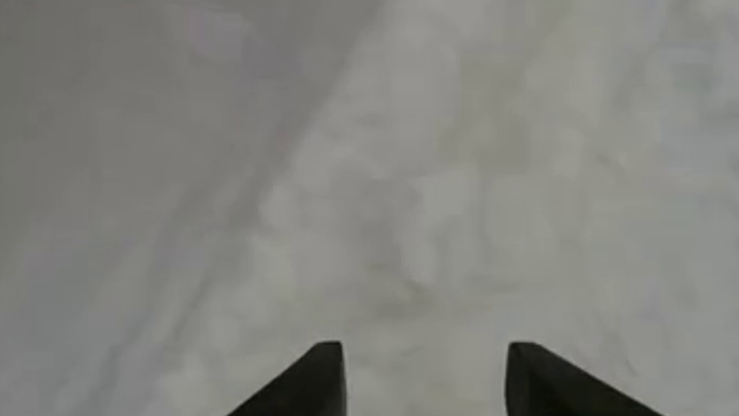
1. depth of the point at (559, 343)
roughly 9.1in
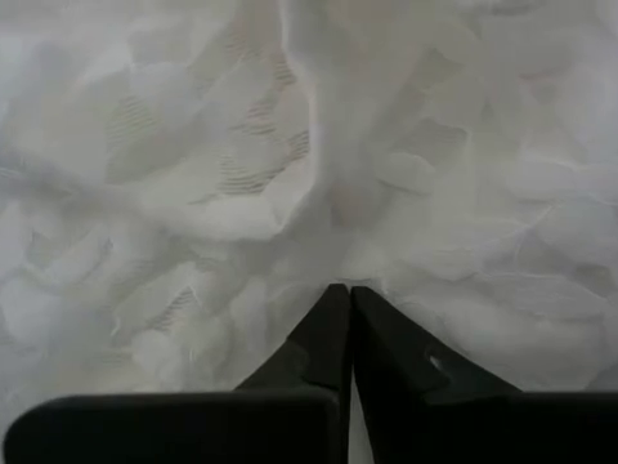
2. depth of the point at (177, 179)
roughly 4.8in
